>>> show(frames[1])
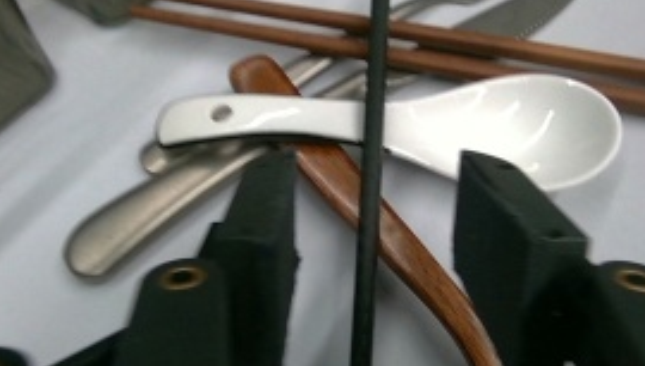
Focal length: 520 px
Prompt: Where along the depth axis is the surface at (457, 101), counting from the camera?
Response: 16.0 cm.

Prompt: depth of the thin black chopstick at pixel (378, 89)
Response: The camera is 15.0 cm from the thin black chopstick at pixel (378, 89).

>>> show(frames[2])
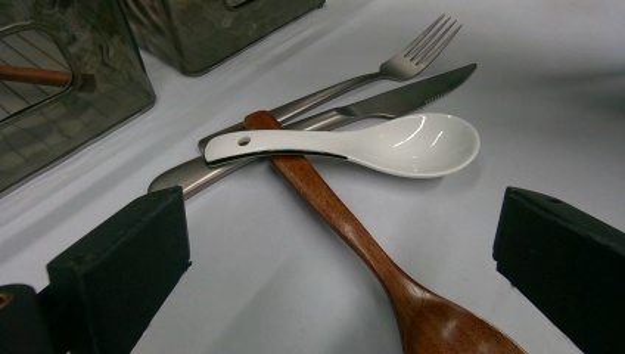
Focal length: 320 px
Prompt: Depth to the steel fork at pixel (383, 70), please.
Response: Its depth is about 22.0 cm.

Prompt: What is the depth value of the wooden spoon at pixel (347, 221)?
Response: The wooden spoon at pixel (347, 221) sits about 13.2 cm away.

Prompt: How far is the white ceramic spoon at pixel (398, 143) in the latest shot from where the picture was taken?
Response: Roughly 16.6 cm.

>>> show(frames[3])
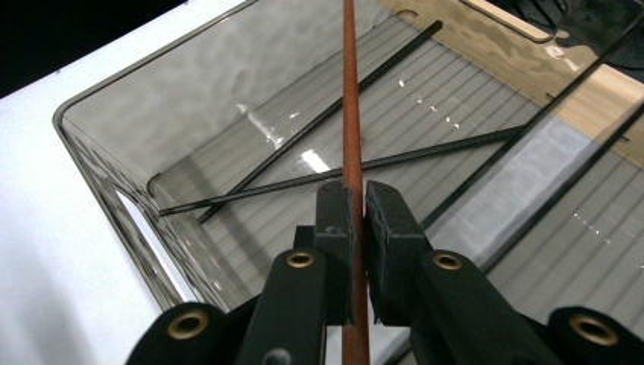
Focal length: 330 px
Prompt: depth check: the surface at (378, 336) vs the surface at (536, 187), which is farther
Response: The farther one is the surface at (536, 187).

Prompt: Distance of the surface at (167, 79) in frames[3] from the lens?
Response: That's 18.5 cm.

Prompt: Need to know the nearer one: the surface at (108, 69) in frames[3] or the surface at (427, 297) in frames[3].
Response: The surface at (427, 297) in frames[3] is the nearer one.

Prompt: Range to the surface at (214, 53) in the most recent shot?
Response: Looks like 19.4 cm.

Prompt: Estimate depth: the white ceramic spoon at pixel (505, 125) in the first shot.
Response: Looks like 15.7 cm.

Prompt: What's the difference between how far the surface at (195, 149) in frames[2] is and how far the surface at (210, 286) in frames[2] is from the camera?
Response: I'd say 4.2 cm.

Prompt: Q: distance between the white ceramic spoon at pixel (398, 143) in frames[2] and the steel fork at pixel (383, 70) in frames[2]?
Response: Estimated: 7.8 cm.

